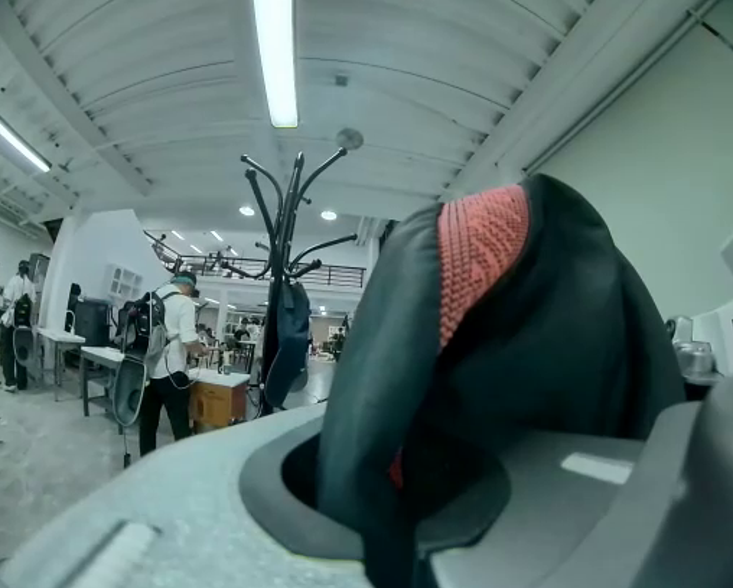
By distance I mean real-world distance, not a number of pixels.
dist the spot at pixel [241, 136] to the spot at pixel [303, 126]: 60 centimeters
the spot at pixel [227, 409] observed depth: 149 centimeters
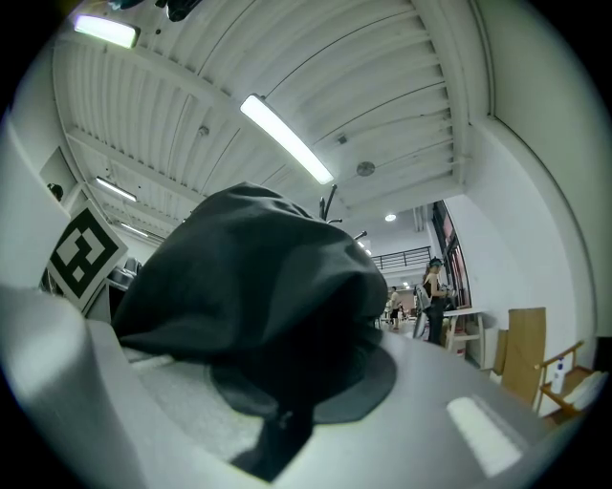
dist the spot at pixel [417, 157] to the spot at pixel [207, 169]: 297 centimeters
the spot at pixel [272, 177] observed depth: 200 centimeters
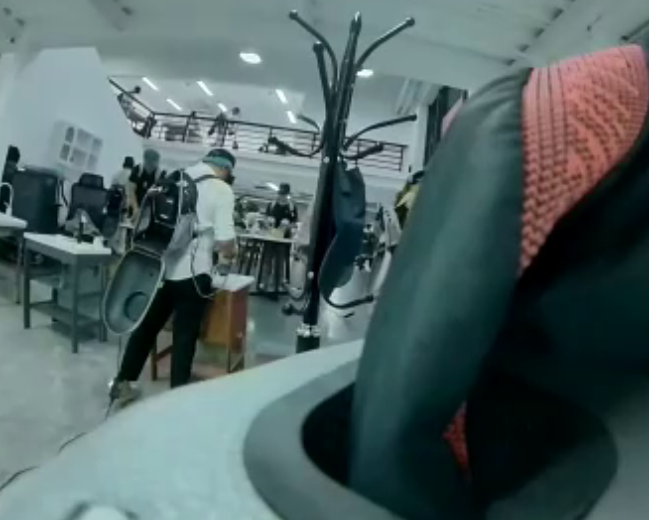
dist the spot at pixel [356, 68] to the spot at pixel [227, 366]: 200 centimeters
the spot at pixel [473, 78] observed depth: 208 centimeters
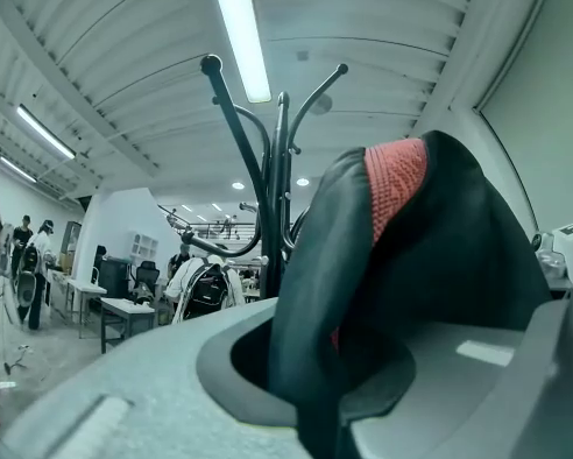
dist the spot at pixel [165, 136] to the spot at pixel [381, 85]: 252 centimeters
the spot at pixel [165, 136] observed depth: 185 centimeters
